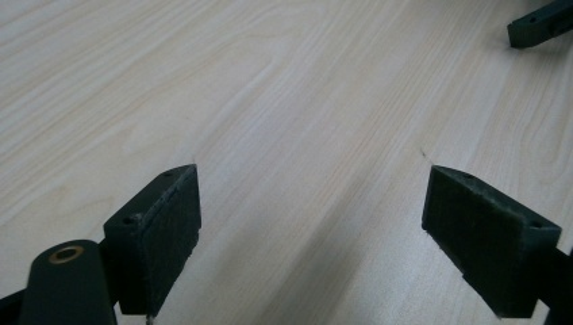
The camera is separated from the spot at pixel (537, 37) by 7.1 inches.
The spot at pixel (122, 49) sits deeper in the scene than the spot at pixel (169, 253), by 3.8 inches.
The spot at pixel (79, 46) and the spot at pixel (169, 253) are 6.3 inches apart.
From the viewpoint of this photo, the spot at pixel (79, 46) is 6.7 inches away.
The camera sees the spot at pixel (315, 234) at a depth of 5.2 inches.
